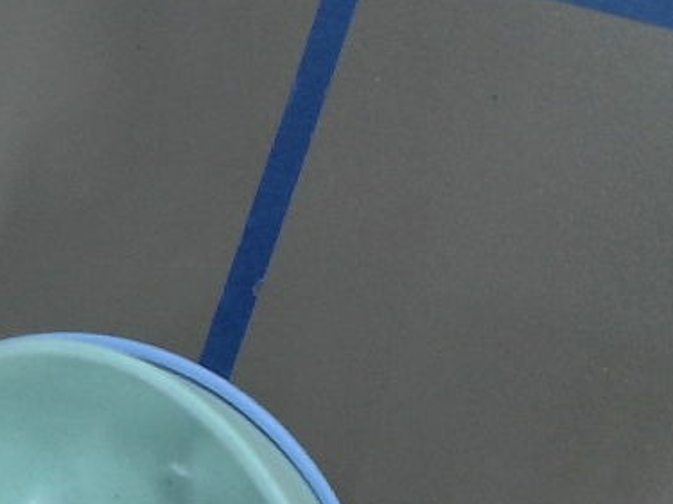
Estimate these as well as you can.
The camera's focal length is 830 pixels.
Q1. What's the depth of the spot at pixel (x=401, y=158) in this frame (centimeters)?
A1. It's 22.8cm away.

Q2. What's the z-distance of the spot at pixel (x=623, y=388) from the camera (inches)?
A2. That's 8.7in.

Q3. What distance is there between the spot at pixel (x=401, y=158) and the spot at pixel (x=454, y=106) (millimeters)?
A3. I'd say 20mm.

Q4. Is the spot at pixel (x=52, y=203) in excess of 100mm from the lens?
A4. Yes.

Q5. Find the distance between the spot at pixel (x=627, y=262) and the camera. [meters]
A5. About 0.223m from the camera.

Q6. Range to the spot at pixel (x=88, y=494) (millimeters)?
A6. 215mm.

